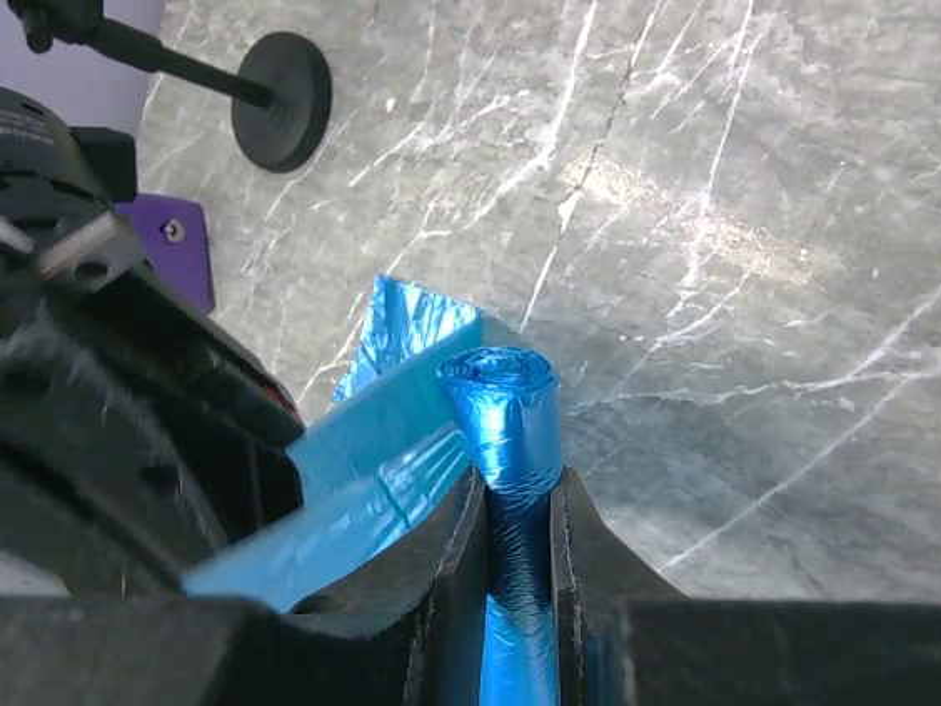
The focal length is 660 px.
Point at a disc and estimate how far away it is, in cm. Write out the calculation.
Position in the image: (279, 134)
Edges: (268, 171), (295, 35)
Span in the image = sqrt((295 - 268)^2 + (171 - 35)^2) = 139 px
True span ≈ 10.8 cm
Depth = focal length * true span / span in the image = 660 * 10.8 / 139 = 51.3 cm
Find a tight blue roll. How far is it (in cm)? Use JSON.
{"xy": [498, 391], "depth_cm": 12.1}
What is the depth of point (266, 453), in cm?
19.5
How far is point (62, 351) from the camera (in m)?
0.127
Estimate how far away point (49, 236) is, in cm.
16.7
